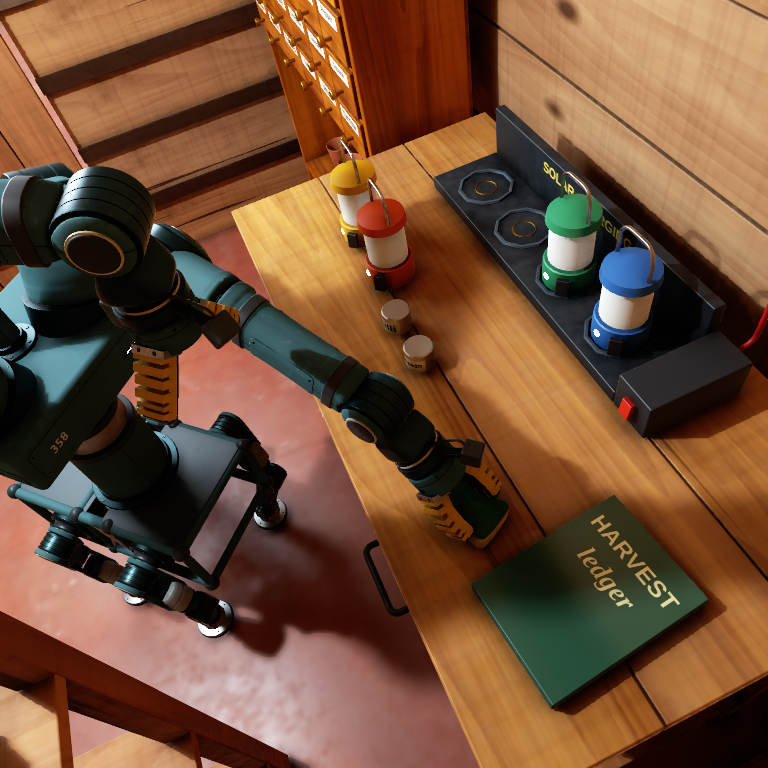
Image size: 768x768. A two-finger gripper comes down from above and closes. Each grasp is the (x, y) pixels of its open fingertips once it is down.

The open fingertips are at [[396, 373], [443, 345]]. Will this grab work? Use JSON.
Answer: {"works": true}

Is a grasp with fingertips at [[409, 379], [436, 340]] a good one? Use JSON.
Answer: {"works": true}

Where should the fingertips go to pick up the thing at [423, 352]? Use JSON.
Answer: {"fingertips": [[399, 362], [441, 355]]}

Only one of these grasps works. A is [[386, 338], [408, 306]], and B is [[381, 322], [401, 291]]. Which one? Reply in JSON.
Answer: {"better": "A", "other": "finger_hits_object"}

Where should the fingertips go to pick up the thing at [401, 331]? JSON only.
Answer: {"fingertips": [[378, 326], [417, 318]]}

